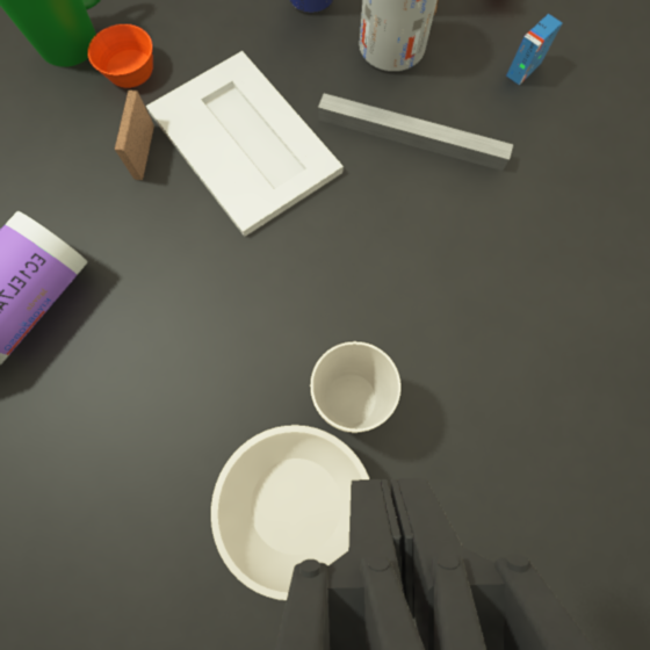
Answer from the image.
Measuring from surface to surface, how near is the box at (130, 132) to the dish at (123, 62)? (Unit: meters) 0.05
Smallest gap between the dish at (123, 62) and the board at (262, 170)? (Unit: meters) 0.03
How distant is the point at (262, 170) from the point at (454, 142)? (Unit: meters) 0.20
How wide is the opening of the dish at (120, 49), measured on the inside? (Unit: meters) 0.06
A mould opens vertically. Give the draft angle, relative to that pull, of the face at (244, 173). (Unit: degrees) 90
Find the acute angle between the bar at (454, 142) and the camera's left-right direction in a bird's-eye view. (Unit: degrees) 18
